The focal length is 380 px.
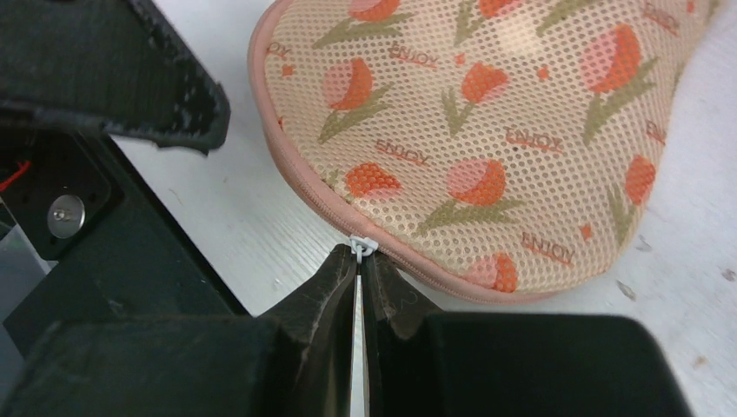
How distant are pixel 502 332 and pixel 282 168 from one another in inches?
4.75

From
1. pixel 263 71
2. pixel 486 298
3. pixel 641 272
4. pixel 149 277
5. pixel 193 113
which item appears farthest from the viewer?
pixel 149 277

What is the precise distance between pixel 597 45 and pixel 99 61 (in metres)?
0.18

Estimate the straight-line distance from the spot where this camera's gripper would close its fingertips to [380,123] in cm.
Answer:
5.5

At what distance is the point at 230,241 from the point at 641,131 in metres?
0.22

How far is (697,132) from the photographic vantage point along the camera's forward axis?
186mm

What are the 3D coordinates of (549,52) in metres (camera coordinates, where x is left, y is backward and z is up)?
(-0.080, -0.163, 0.068)

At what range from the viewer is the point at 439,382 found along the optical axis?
0.03 m

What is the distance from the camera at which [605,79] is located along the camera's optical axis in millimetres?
158

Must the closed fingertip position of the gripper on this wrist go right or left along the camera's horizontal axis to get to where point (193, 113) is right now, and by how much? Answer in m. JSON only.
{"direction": "left", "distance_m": 0.034}

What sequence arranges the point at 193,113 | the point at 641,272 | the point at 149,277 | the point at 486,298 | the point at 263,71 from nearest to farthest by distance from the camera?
1. the point at 193,113
2. the point at 486,298
3. the point at 263,71
4. the point at 641,272
5. the point at 149,277

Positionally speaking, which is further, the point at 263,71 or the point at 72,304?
the point at 72,304

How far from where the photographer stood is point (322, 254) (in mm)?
218

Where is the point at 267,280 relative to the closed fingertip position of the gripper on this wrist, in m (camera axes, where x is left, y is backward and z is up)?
(0.055, -0.074, -0.024)

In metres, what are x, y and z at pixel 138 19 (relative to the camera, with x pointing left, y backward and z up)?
(0.043, -0.071, 0.036)

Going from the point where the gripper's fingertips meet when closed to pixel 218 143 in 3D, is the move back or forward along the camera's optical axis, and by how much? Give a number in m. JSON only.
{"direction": "back", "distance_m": 0.063}

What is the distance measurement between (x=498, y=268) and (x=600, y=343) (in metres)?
0.10

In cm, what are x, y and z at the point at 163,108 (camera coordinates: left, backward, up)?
(4.2, -7.7, 2.1)

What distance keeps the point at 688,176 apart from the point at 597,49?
0.08 metres

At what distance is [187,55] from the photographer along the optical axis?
77 millimetres

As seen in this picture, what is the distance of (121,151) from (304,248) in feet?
0.51

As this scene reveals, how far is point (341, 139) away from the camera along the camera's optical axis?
14.9 cm

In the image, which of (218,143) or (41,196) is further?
(41,196)

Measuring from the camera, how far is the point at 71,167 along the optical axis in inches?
10.10

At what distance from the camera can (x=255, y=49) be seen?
0.16 m

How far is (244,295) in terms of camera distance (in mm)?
225

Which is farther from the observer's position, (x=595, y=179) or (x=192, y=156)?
(x=192, y=156)
